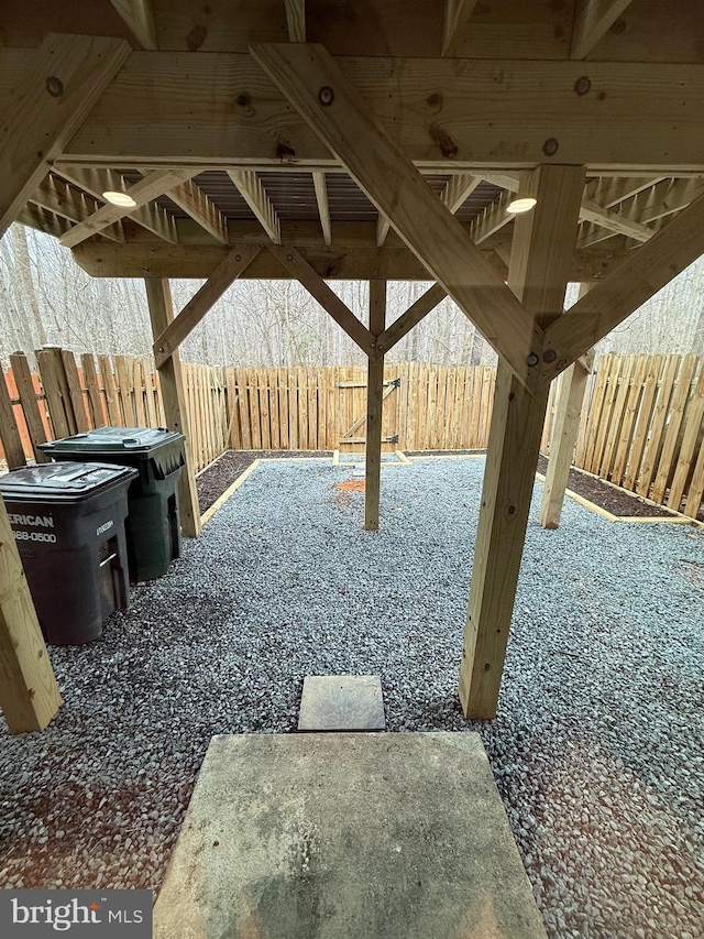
Question: is the wooden ceiling beam seen at (270, 268) over 60 centimeters wide
Write 1 for yes and 0 for no.
Answer: 0

Question: Camera distance of the trash bin lid seen at (116, 440)? Round it.
Answer: around 280 centimeters

Question: which is bigger between the diagonal wooden brace seen at (402, 198) and the trash bin lid seen at (116, 440)
Answer: the diagonal wooden brace

Question: Tell me the actual length of the black wheeled trash bin seen at (142, 491). Round it.
Answer: around 97 centimeters

